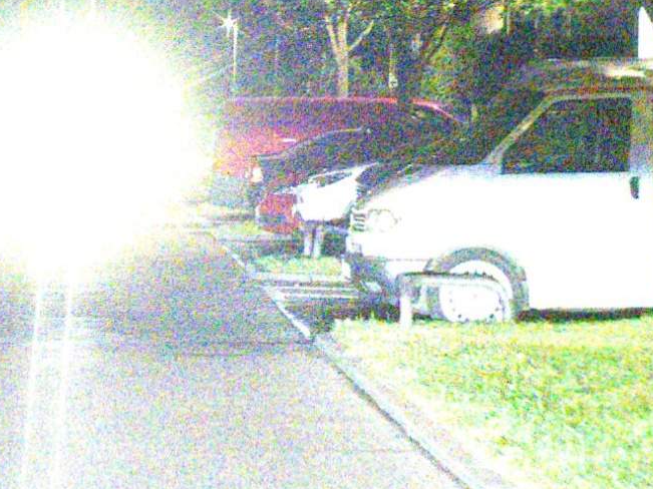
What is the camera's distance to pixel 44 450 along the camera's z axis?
1575 cm

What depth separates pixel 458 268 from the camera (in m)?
24.4

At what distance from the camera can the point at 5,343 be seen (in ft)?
79.0

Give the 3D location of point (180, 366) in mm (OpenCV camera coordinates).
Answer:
(-928, 768, 21724)

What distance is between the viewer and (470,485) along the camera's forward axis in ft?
47.4

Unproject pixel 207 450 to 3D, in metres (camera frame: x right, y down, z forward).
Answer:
(-0.55, 0.94, 15.85)

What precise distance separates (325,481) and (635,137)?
11595 mm

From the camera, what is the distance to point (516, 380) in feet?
62.9

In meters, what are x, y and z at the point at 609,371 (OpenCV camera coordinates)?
(1.62, 0.72, 19.88)

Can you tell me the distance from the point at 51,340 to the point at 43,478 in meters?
9.73

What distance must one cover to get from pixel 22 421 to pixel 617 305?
7755 mm

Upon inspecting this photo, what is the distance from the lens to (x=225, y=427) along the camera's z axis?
17205mm

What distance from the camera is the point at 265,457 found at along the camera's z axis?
15.6 metres

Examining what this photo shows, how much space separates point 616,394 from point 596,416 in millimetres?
1412

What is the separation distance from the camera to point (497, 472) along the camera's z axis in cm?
1461

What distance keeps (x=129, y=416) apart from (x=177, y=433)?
101 cm

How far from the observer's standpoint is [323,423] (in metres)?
17.5

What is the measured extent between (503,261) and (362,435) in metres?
7.42
